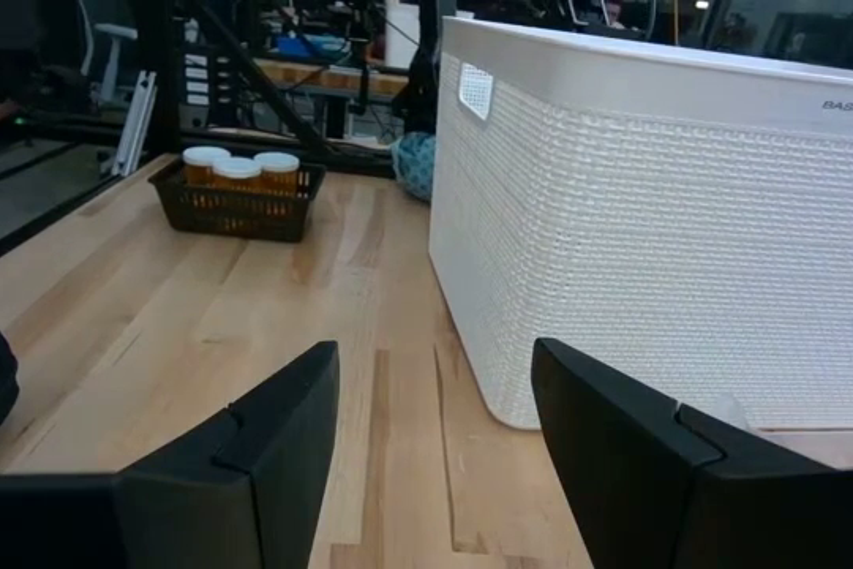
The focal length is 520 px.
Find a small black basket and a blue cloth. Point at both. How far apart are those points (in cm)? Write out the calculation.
Small black basket: pixel (206, 211), depth ≈ 48.4 cm
Blue cloth: pixel (413, 150), depth ≈ 65.6 cm
Difference in the image plane ≈ 22.4 cm
Depth difference = 65.6 - 48.4 = 17.2 cm
Total distance = √(difference in the image plane² + depth difference²) = √(22.4² + 17.2²) = 28.2 cm
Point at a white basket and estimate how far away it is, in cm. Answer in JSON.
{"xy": [670, 198], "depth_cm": 21.2}
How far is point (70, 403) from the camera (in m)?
0.297
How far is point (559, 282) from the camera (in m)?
0.231
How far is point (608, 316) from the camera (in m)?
0.238
